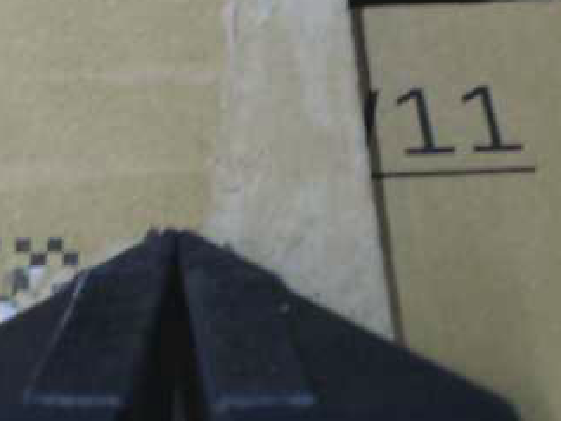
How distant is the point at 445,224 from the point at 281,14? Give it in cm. 4.7
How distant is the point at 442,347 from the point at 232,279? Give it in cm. 4.3
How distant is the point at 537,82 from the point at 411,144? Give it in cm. 2.5
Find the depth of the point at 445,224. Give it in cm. 17.5
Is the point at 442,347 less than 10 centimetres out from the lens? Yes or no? No
